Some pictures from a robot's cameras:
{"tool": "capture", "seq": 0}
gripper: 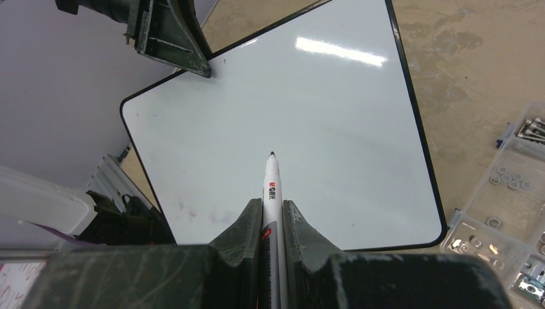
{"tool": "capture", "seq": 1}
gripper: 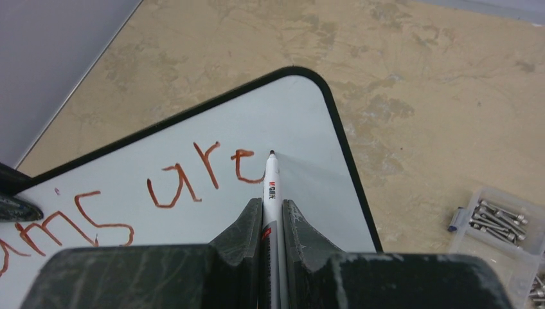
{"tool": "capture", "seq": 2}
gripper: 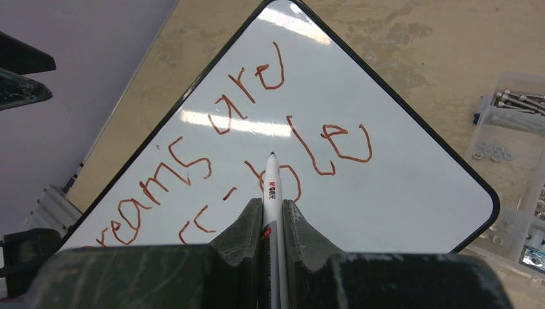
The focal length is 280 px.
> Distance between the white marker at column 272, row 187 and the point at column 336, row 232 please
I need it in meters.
0.156 metres
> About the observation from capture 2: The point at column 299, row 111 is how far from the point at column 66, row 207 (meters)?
0.613 metres
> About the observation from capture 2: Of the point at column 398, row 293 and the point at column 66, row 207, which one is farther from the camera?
The point at column 66, row 207
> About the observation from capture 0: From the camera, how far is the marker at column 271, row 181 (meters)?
0.146 metres
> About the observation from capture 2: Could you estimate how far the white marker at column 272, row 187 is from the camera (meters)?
0.143 metres
